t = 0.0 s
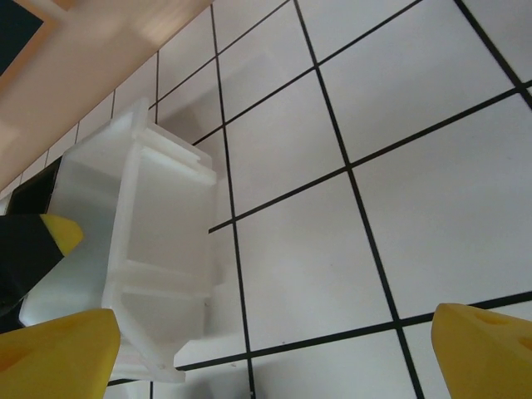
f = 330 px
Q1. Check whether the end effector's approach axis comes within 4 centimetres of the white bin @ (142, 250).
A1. No.

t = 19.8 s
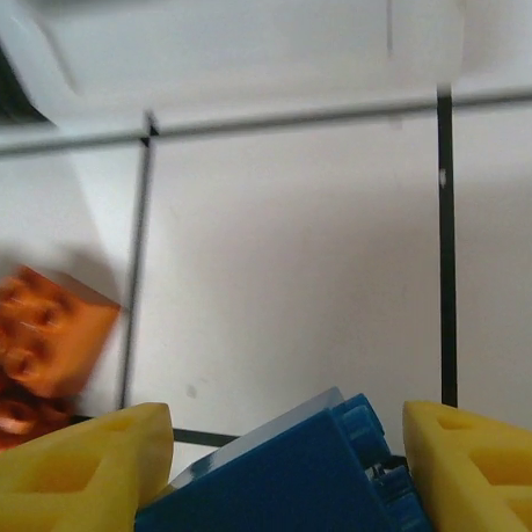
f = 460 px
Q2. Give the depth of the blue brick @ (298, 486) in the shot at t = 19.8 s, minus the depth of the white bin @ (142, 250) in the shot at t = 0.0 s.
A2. -12.8 centimetres.

